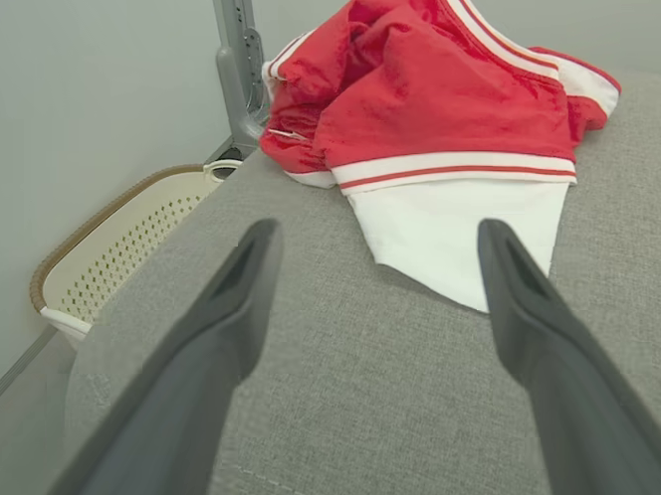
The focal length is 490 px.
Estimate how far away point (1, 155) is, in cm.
48.7
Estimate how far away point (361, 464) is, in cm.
20.8
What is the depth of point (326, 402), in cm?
22.5
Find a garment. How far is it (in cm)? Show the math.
Position in the image: (435, 93)
Opposite edges: (300, 35), (560, 215)
Size in pixels = sqrt((560 - 300)**2 + (215 - 35)**2) = 316 px
True size ~ 21.5 cm
Depth = focal length * true size / size in pixels = 490 * 21.5 / 316 = 33.3 cm
